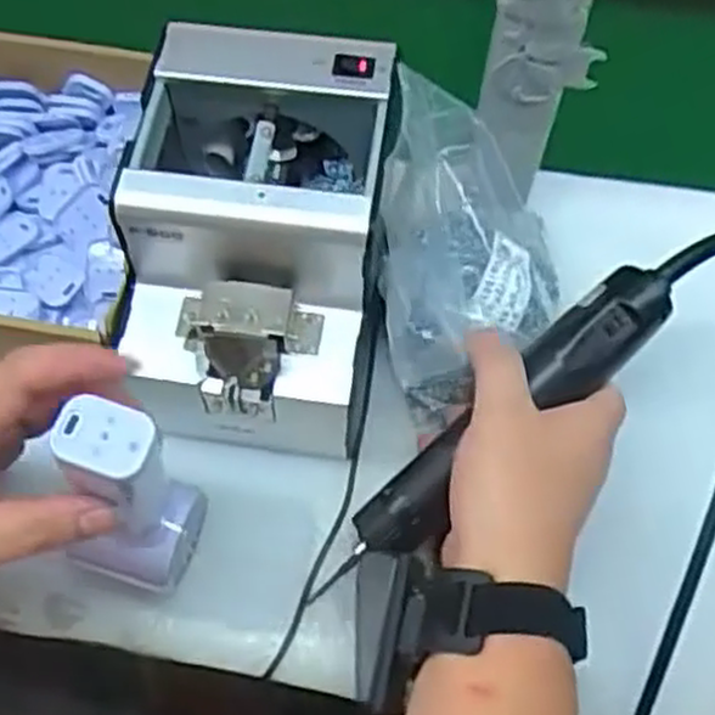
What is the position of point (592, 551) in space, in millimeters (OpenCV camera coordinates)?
(135, 112, 548)

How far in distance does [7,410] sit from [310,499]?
0.633ft

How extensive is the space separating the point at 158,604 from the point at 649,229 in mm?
379

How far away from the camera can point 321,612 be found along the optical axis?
487 millimetres

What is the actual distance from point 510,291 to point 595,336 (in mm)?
55

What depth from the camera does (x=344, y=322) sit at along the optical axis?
18.76 inches

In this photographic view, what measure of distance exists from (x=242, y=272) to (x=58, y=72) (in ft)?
0.727

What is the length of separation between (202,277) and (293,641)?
0.193 m

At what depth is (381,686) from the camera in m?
0.419

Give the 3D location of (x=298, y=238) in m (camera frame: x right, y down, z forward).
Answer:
(-0.028, -0.056, 0.439)

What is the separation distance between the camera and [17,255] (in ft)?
1.827

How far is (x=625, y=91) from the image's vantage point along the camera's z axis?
785 millimetres

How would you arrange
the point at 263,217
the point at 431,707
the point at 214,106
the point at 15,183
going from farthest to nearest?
the point at 15,183, the point at 214,106, the point at 263,217, the point at 431,707

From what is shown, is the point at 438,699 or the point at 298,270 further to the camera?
the point at 298,270

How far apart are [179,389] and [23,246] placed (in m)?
0.168

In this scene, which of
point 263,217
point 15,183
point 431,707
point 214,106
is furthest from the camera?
point 15,183

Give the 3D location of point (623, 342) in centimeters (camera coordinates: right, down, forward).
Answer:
(13.4, -0.8, 48.2)

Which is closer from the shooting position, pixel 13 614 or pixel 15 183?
pixel 13 614

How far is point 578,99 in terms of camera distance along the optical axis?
2.592 ft

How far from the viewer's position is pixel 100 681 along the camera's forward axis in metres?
0.597

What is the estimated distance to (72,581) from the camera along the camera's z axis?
18.91 inches

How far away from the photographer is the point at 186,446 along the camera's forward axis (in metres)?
0.530

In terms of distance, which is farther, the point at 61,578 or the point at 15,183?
the point at 15,183
